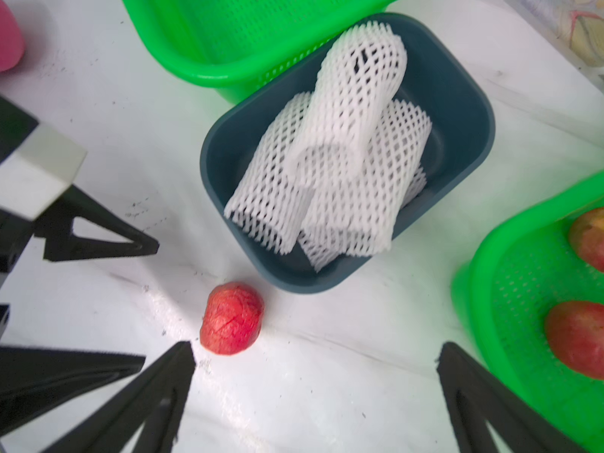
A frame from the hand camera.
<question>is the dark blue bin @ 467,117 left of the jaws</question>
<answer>no</answer>
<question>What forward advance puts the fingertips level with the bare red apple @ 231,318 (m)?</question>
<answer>0.087 m</answer>
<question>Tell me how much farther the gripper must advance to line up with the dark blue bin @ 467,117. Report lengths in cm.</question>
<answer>19.4 cm</answer>
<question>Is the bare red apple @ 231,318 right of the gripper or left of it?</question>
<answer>left</answer>
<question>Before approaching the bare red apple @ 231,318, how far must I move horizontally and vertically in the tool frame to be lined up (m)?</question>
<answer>left by 0.069 m; down by 0.072 m</answer>
